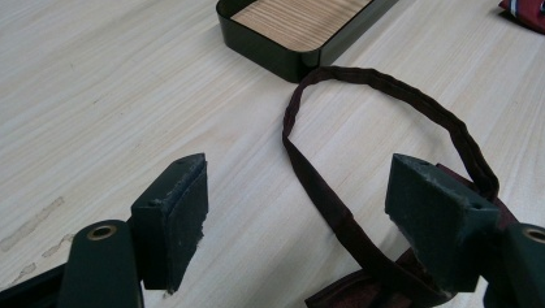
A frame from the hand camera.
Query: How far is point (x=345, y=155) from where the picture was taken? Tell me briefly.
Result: About 185 millimeters.
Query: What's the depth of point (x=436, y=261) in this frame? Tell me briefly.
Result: Approximately 77 millimeters.
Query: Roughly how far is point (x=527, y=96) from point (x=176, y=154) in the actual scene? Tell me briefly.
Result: Somewhere around 258 millimeters.
